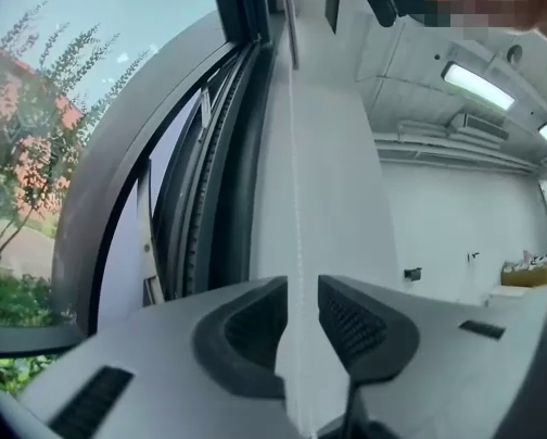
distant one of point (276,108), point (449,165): point (449,165)
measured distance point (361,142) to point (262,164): 19 centimeters
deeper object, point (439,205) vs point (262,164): point (439,205)
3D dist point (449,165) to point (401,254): 166 centimeters
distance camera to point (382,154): 166 centimeters
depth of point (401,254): 152 centimeters
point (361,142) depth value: 26 centimeters
